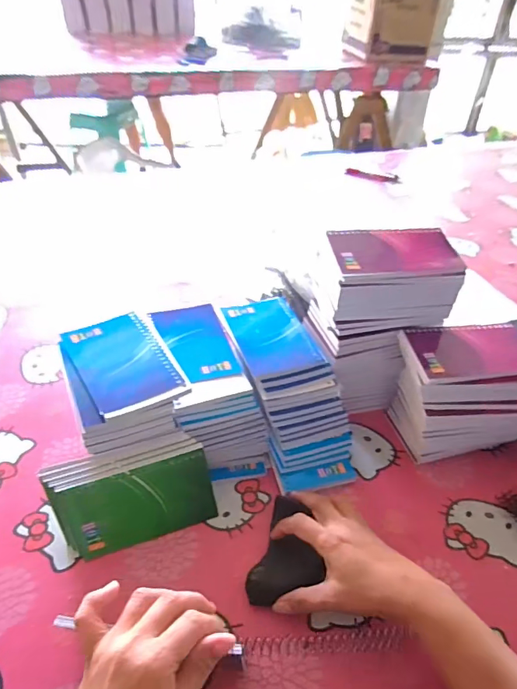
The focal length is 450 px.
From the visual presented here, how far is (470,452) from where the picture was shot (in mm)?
500

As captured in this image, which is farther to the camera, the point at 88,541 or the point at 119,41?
the point at 119,41

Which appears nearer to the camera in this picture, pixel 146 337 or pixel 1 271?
pixel 146 337

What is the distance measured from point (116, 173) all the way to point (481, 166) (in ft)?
5.346

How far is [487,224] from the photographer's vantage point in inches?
38.77

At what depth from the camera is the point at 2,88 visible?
1767 mm

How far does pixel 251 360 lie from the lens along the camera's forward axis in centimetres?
48.7

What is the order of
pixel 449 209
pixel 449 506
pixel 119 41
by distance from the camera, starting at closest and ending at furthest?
pixel 449 506 → pixel 449 209 → pixel 119 41

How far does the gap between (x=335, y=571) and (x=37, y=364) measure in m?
0.468

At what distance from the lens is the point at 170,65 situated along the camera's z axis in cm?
197.1

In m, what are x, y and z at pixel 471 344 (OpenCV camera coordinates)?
(0.229, 0.005, 0.482)

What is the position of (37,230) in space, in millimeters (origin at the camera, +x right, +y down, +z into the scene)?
(-444, -211, 1002)

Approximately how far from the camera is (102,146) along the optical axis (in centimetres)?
218.4

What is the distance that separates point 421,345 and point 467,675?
346 mm

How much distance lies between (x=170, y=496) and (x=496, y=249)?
0.772 m

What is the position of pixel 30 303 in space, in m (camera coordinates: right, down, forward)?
(-0.340, -0.050, 0.720)

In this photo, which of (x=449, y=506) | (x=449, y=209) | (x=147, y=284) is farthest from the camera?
(x=449, y=209)

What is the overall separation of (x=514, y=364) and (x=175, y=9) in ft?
8.126

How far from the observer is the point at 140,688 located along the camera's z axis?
0.228 meters

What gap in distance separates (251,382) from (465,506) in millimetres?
261

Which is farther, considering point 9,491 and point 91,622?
point 9,491

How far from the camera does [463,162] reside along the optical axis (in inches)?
51.26

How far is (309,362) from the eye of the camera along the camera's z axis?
1.578 feet
